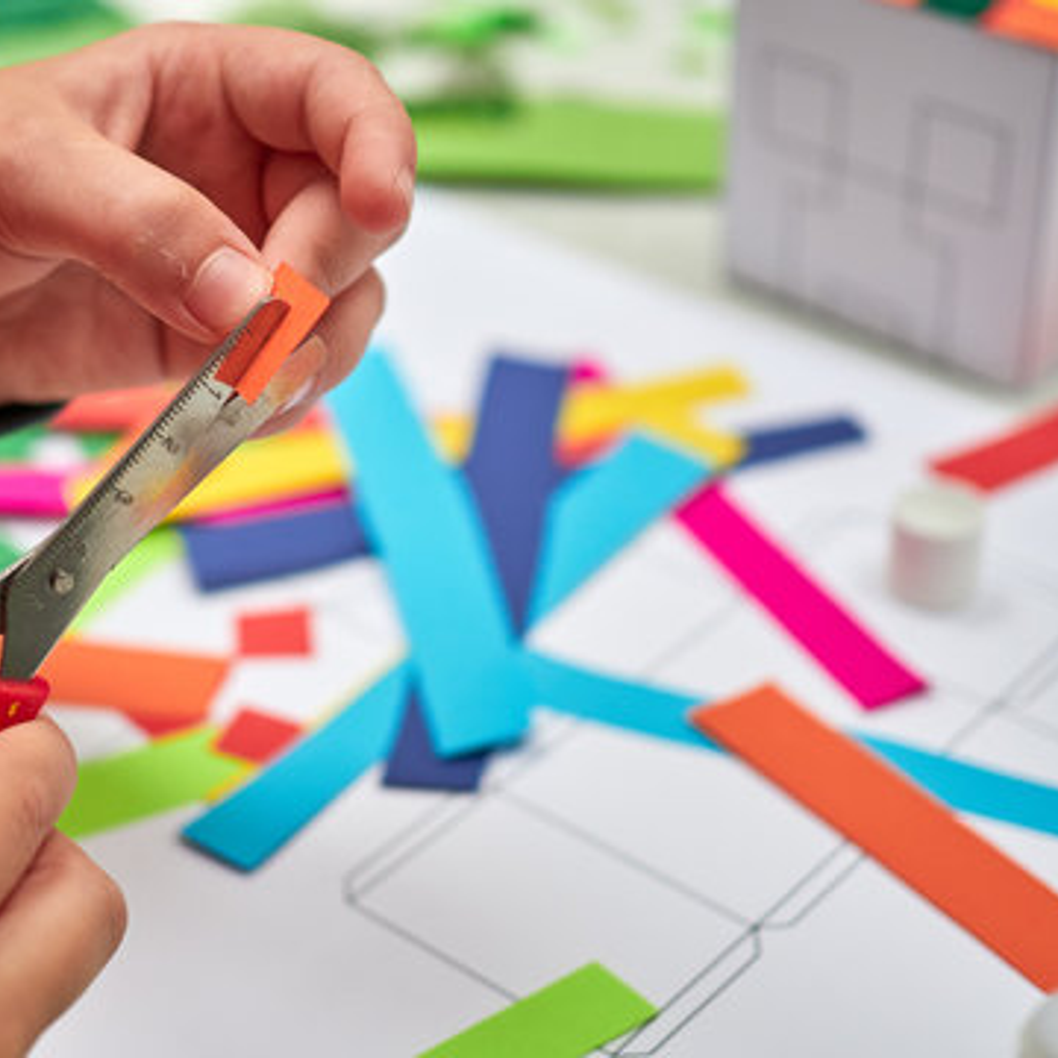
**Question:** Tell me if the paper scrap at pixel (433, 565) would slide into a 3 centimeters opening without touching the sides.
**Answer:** yes

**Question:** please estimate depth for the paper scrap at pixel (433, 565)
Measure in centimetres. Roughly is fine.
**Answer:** 50 centimeters

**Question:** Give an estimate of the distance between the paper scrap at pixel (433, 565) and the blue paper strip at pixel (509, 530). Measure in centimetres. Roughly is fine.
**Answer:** 2 centimeters

